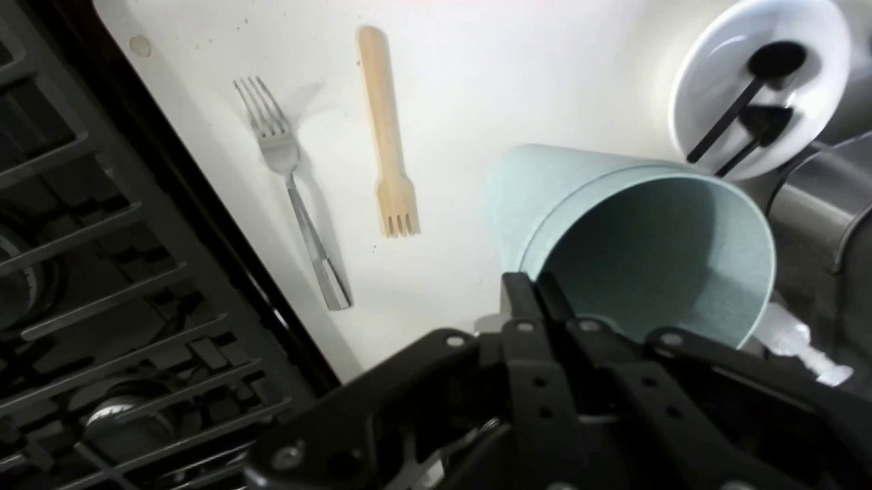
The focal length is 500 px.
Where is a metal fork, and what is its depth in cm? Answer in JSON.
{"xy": [270, 124], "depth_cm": 35.5}
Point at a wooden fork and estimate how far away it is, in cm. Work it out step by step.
Position in the image: (395, 191)
Edge pixels: (370, 27), (401, 235)
Apparent size = sqrt((401 - 370)**2 + (235 - 27)**2) = 210 px
Real size ~ 15.9 cm
Depth = focal length * real size / apparent size = 500 * 15.9 / 210 = 37.9 cm
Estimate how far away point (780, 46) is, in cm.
34.6
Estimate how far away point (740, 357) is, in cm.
11.4
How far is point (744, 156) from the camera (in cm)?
38.2
